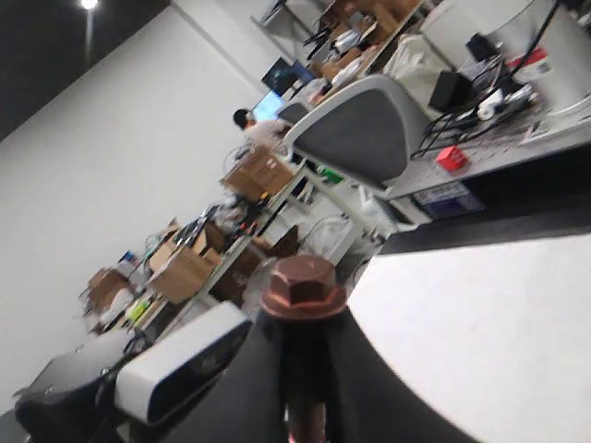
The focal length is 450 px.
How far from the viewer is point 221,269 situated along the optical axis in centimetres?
202.5

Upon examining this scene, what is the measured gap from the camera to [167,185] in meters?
3.44

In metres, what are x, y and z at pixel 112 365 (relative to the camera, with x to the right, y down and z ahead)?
(-0.100, 0.088, 0.243)

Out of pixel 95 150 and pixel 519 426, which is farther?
pixel 95 150

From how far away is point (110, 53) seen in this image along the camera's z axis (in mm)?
3445

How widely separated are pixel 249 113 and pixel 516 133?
309.2cm

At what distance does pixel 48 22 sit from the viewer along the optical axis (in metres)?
2.95

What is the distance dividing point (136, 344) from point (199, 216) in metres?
2.12

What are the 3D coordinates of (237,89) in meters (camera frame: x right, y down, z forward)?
(-0.498, -0.925, 3.718)

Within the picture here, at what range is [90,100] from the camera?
132.10 inches

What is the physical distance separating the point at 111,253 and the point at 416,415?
349.0 centimetres

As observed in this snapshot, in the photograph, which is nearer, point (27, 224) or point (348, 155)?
point (348, 155)

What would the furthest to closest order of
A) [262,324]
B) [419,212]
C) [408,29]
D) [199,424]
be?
[408,29] → [419,212] → [262,324] → [199,424]

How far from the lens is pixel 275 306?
0.10m

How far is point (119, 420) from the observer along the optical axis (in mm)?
241

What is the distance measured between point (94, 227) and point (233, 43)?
181.3 centimetres

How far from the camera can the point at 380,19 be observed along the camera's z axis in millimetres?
2716

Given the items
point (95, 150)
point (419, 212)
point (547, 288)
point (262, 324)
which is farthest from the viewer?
point (95, 150)

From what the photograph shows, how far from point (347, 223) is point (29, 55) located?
2399 mm

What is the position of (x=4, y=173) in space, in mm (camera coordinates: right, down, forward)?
(-2026, -197, 3123)

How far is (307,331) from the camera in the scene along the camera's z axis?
0.10 m

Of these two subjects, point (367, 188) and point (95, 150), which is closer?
point (367, 188)
